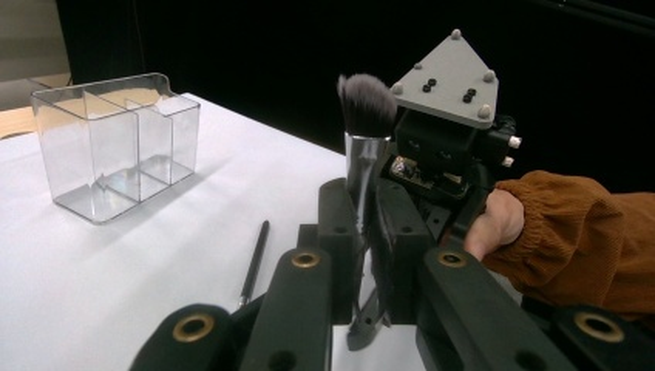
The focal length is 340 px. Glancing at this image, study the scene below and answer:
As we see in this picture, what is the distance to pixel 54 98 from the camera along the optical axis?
0.258 meters

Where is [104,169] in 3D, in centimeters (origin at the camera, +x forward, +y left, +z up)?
(27.1, 18.2, 1.4)

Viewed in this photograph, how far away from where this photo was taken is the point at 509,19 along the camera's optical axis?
2.237ft

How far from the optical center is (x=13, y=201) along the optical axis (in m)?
0.287

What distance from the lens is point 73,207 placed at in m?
0.293

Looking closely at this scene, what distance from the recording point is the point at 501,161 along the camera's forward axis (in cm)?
18.3

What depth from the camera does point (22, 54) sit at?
124.9 cm

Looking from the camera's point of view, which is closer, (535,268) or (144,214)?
(535,268)

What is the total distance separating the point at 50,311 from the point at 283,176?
0.271 metres

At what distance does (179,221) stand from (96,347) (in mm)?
131

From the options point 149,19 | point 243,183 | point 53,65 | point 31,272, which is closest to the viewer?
point 31,272

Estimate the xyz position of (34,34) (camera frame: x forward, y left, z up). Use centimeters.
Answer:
(126.1, 110.9, 57.2)

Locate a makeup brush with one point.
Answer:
(363,125)

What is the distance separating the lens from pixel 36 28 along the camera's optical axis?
4.136 ft

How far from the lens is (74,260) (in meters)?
0.256

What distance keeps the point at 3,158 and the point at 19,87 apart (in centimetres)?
141.7

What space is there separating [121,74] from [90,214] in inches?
38.00

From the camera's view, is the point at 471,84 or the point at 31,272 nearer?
the point at 471,84
